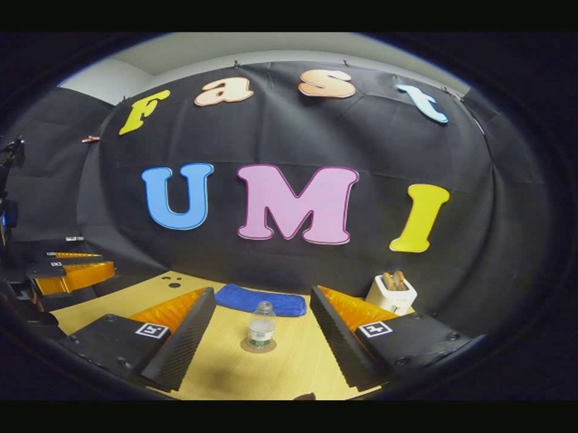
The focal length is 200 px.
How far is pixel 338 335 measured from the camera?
0.279ft

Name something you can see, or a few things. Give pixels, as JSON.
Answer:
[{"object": "white toaster", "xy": [391, 293]}, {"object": "round coaster", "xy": [257, 347]}, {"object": "light wooden table", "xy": [231, 367]}, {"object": "folded blue cloth", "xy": [255, 297]}]

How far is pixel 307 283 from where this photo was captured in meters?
0.736

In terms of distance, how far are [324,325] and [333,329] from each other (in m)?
0.017

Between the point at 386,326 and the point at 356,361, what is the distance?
26mm

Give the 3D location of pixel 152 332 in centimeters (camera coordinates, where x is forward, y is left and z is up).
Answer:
(5.7, 5.9, -5.8)

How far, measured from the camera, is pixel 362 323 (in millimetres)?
88

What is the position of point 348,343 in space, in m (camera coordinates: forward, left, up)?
(0.071, -0.031, -0.065)

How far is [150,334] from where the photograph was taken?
55 mm

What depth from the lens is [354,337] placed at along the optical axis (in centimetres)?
7.5

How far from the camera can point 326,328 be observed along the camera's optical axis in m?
0.104

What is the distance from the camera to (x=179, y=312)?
0.092 m

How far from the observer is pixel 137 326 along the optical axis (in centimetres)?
5.7
